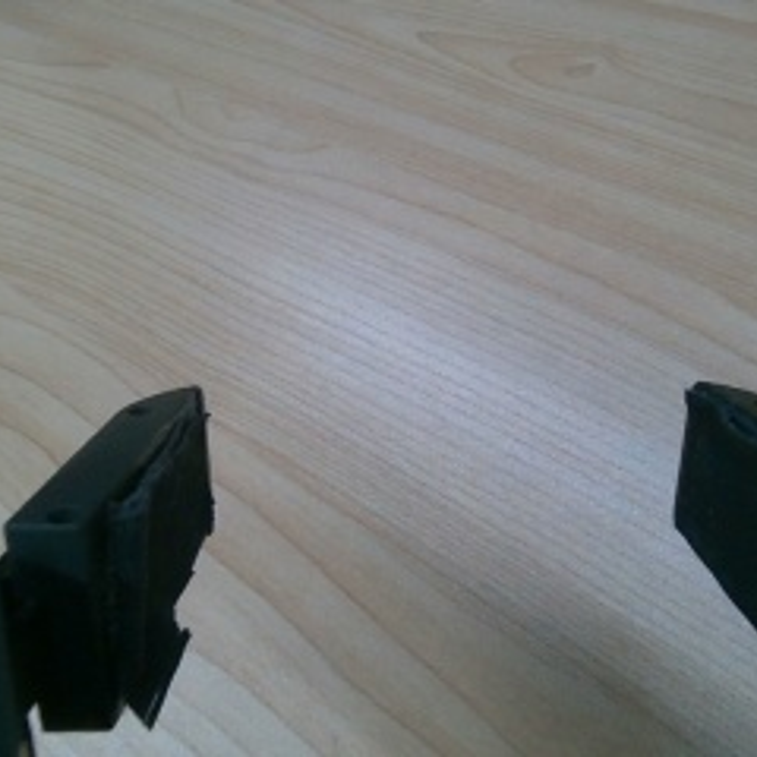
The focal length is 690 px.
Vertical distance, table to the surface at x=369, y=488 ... 0.000 meters
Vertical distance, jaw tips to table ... 0.048 meters
